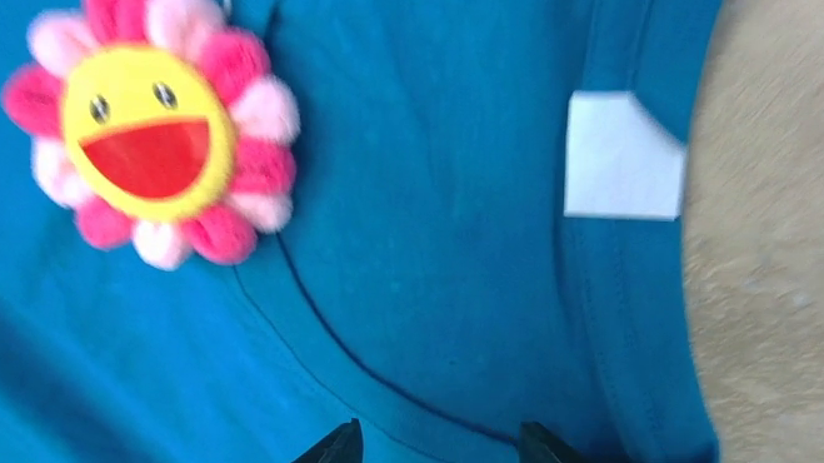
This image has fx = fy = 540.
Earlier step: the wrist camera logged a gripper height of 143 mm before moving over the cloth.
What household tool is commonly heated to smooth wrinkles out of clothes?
An iron
How wide does the hand have to open to take the white label at column 622, row 155? Use cm.
About 2.5 cm, judging by the image.
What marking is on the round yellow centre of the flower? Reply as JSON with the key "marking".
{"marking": "smiling face"}
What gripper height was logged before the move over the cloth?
The logged gripper height was 143 mm.
Say the depth of the white label at column 622, row 155. Use cm.
Approximately 11.5 cm.
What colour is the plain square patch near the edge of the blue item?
The square patch is white.
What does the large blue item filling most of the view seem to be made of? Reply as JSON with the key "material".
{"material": "fabric"}
